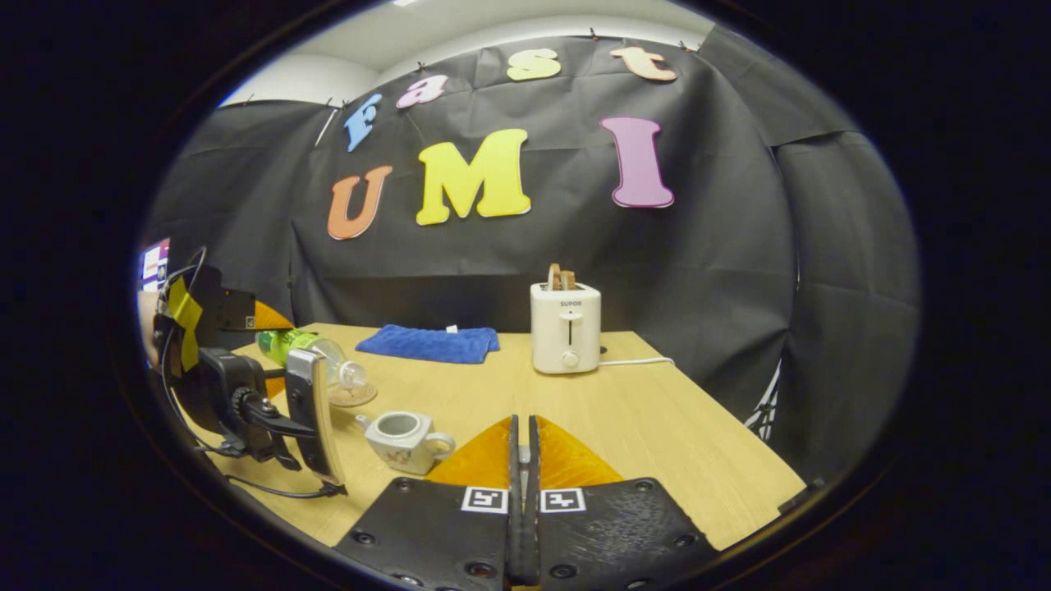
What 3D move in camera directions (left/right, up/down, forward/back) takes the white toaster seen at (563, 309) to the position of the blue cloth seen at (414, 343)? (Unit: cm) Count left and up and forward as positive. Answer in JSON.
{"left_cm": 33.7, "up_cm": -8.6, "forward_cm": 17.4}
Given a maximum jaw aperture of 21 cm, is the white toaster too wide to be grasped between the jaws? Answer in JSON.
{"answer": false}
